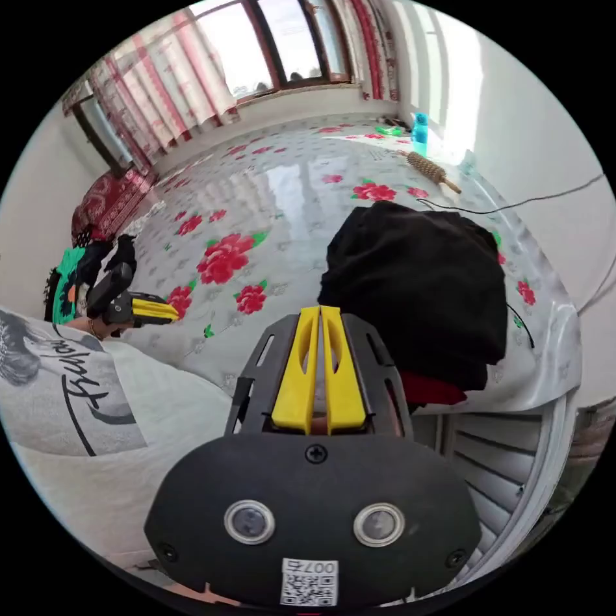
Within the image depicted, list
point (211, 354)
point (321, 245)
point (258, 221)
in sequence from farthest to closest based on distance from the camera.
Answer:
point (258, 221)
point (321, 245)
point (211, 354)

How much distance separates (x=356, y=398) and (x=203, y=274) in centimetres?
64.6

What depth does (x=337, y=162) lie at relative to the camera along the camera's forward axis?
2.537 ft

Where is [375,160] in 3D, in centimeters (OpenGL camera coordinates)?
(35.9, 78.7, -75.2)

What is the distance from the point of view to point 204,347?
44.5 centimetres

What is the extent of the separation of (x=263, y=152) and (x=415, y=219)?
1356 mm

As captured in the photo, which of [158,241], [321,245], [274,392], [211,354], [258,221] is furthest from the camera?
[158,241]

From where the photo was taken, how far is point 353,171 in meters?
0.711

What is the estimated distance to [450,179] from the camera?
0.552 m

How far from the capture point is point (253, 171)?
88.1 centimetres

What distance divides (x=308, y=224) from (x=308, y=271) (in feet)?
0.654

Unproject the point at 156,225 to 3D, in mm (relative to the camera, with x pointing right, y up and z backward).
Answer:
(-995, 553, -888)

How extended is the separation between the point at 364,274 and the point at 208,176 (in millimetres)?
1475

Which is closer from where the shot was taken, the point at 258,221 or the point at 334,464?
the point at 334,464

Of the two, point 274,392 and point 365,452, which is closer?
point 365,452

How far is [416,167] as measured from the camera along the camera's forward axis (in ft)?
2.229

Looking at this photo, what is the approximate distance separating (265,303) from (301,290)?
98mm

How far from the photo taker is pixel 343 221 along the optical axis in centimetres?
55.3

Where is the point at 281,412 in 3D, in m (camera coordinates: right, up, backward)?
(-0.010, -0.039, -0.062)

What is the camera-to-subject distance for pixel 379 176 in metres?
0.669

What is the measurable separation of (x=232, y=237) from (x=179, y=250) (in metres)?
0.291

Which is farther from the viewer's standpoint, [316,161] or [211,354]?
[316,161]

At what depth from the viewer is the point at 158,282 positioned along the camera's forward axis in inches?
23.79
